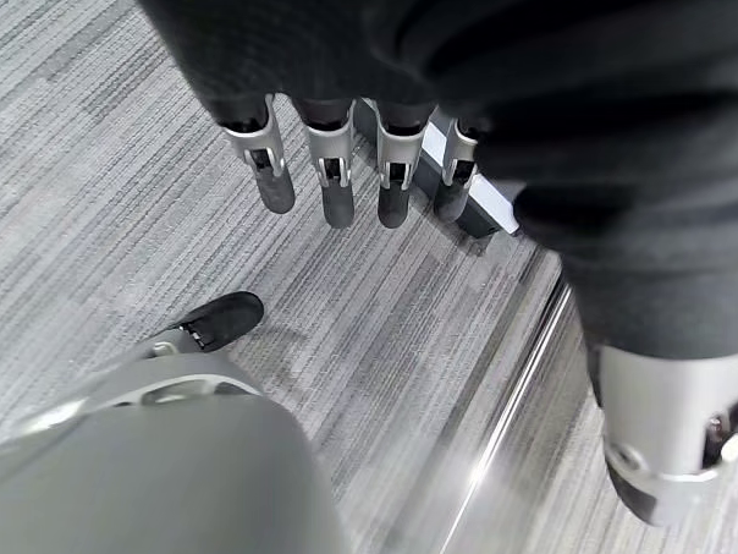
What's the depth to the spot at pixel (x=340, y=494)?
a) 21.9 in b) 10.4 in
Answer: a
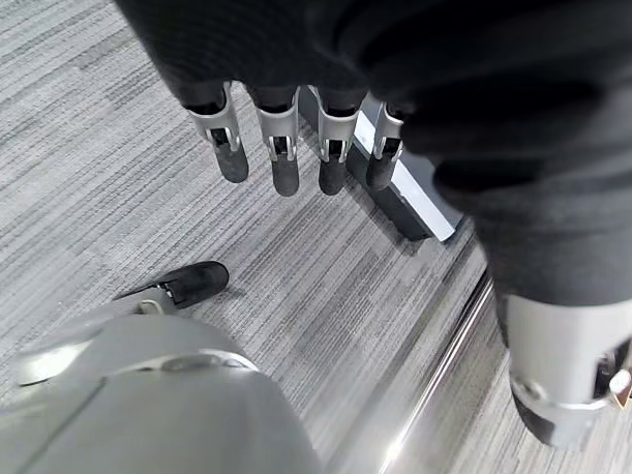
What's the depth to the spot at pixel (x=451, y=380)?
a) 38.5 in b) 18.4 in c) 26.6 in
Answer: c
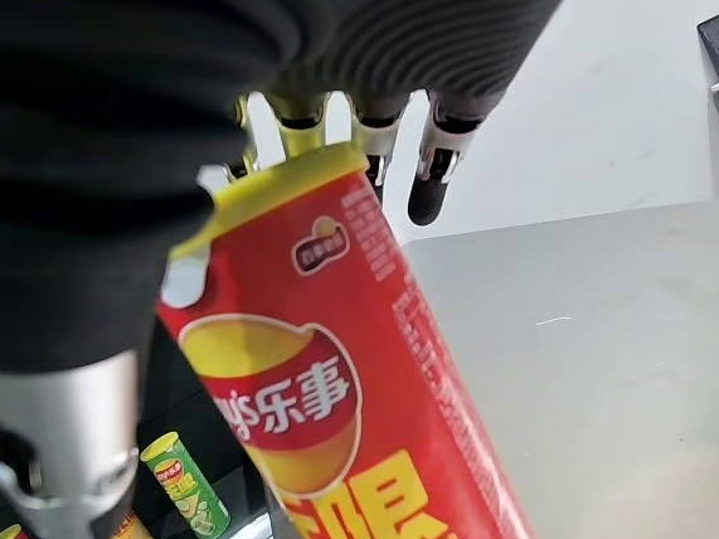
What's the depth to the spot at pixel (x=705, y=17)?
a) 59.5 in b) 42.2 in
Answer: b
